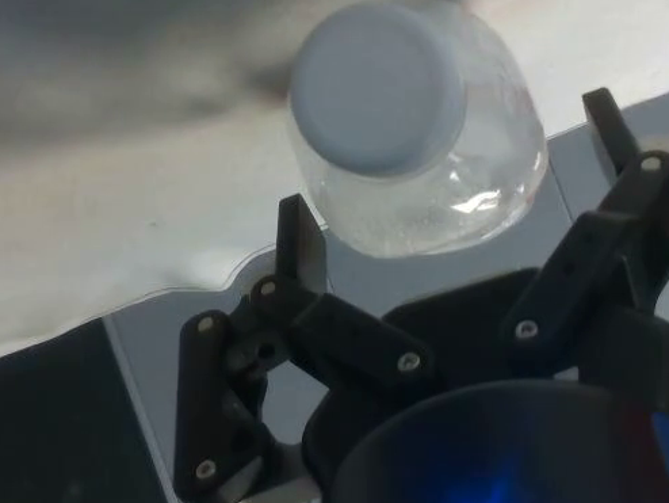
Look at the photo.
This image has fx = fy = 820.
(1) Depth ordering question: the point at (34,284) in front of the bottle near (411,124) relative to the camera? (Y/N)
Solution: N
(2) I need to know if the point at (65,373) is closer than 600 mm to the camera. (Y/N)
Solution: N
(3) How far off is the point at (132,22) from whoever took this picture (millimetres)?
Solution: 164 mm
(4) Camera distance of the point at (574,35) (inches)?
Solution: 12.9 in
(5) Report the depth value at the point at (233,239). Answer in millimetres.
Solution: 578 mm
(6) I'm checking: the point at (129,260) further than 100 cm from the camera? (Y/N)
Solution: N
